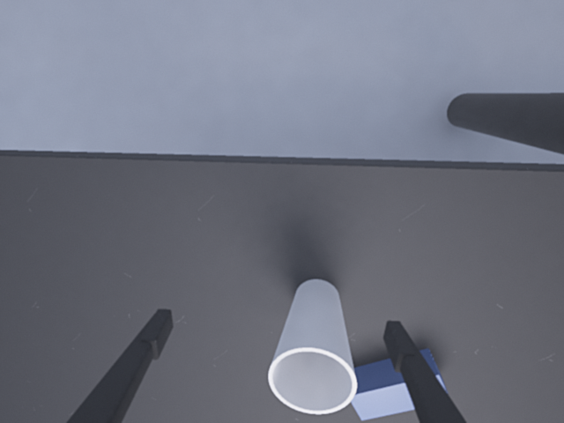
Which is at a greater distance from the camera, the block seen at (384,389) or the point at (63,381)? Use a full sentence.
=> Of the block seen at (384,389) and the point at (63,381), the one farther from the camera is the point at (63,381).
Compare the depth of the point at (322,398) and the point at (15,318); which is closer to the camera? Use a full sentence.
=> Between the point at (322,398) and the point at (15,318), the one closer to the camera is the point at (322,398).
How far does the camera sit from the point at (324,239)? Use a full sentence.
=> The distance between the lens and the point at (324,239) is 13.2 in.
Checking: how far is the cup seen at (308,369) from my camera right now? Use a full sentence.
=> The cup seen at (308,369) sits 12.0 in from the camera.
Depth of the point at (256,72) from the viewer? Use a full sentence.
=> From the viewpoint of this photo, the point at (256,72) is 35.3 in away.
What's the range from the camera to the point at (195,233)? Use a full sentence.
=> Relative to the camera, the point at (195,233) sits at a depth of 14.0 in.
